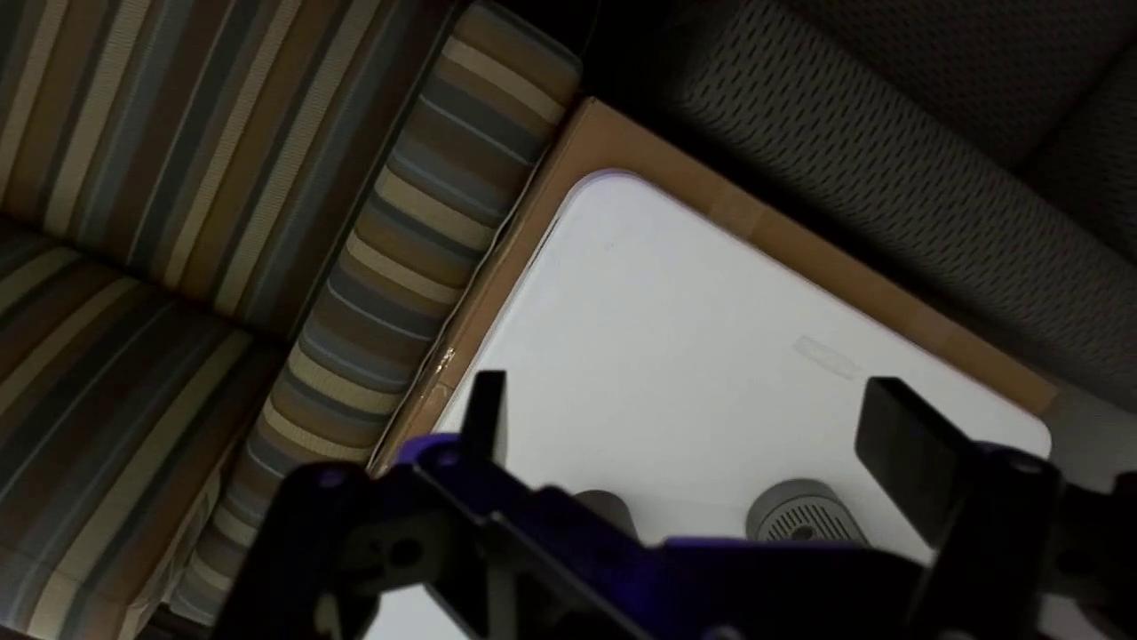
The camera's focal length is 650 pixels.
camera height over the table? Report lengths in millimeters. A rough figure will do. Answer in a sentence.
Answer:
It's 587 millimeters up.
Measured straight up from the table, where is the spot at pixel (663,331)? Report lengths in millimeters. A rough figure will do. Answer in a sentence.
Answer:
It's 0 millimeters up.
